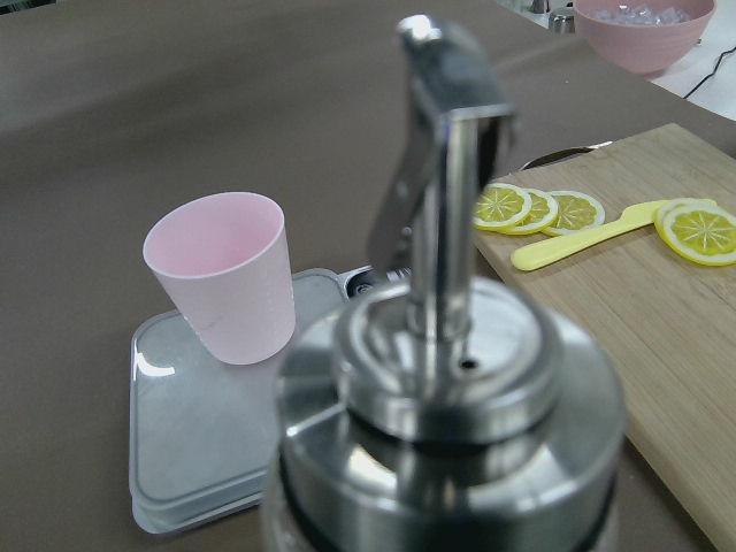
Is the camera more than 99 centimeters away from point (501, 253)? No.
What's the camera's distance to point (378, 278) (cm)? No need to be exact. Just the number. 39
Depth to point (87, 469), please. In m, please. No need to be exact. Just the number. 0.33
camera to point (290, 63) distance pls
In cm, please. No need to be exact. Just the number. 76
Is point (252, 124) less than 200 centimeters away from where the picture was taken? Yes.
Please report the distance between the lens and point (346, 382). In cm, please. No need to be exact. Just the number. 12
